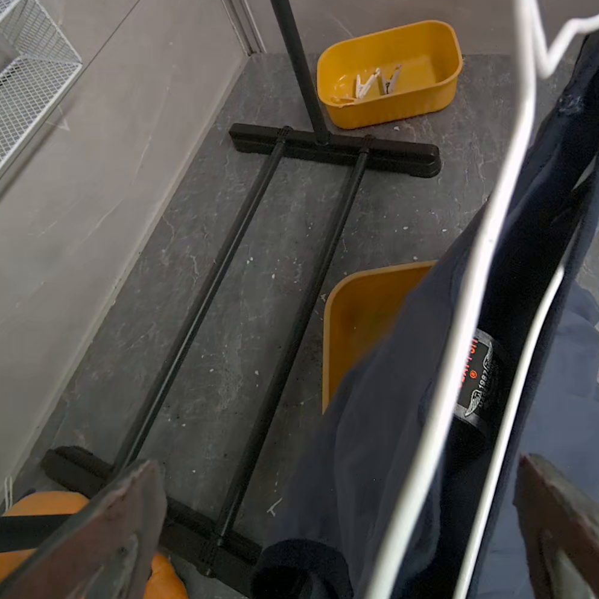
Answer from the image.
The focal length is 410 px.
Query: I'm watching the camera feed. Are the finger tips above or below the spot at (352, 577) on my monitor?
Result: above
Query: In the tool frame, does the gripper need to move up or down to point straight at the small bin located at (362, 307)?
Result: down
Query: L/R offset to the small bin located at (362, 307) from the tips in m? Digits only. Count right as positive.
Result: 0.04
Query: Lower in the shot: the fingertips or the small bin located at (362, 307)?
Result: the fingertips
